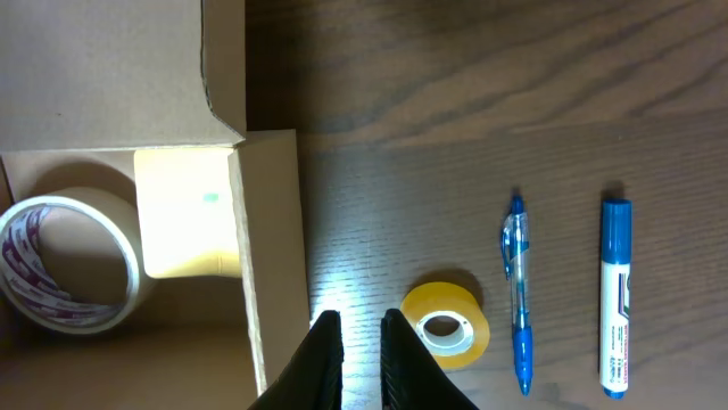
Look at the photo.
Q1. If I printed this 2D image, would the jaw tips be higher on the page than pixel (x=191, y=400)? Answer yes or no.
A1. yes

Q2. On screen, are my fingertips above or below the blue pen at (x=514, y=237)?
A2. below

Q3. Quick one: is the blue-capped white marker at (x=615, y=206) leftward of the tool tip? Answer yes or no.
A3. no

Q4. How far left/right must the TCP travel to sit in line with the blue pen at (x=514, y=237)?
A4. 9.4 cm to the right

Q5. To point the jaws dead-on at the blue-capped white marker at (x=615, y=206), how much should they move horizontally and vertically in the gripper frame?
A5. 14.9 cm to the right, 2.0 cm down

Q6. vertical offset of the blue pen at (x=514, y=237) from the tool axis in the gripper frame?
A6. 4.2 cm down

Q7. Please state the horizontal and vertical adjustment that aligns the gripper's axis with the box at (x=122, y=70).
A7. 8.1 cm to the left, 6.1 cm up

